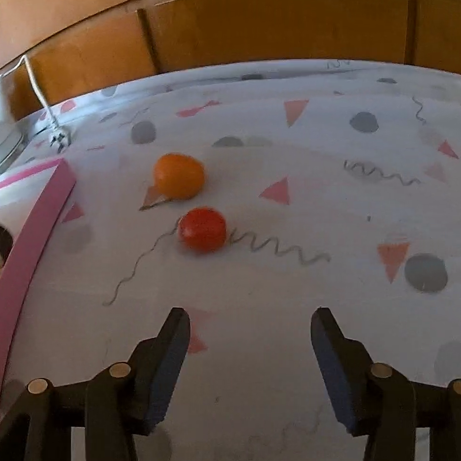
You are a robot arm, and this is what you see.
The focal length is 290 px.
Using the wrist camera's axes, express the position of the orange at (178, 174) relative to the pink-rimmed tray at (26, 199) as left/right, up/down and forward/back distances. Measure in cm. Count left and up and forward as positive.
[-20.2, 0.4, -5.3]

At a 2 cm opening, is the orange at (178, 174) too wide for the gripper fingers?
Yep.

